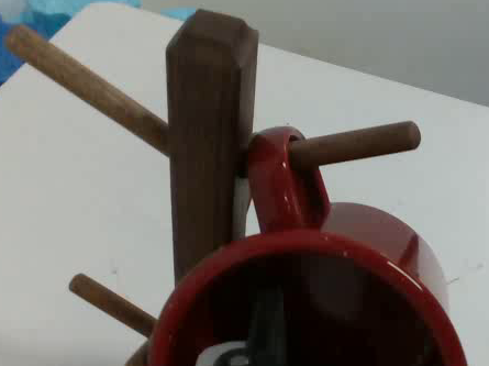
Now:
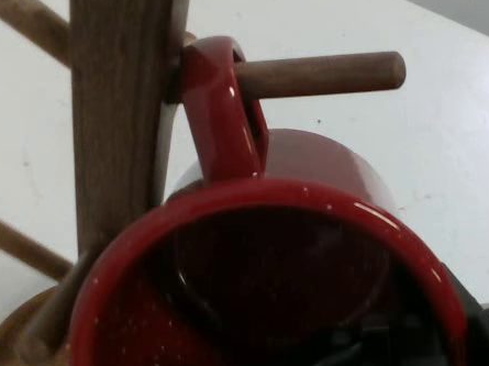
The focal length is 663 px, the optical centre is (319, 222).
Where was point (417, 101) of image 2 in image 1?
[456, 180]
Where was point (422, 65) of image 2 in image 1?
[457, 147]
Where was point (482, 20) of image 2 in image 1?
out of view
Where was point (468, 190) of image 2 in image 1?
out of view
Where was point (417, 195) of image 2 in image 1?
[467, 265]
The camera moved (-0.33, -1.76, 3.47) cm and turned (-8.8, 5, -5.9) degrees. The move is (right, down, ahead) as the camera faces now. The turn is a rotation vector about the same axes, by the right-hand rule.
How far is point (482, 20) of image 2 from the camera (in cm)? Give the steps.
In image 1: out of view, so can't triangulate
Depth ~ 103.2 cm
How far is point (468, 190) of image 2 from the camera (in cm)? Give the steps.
In image 1: out of view, so can't triangulate
Depth ~ 53.7 cm
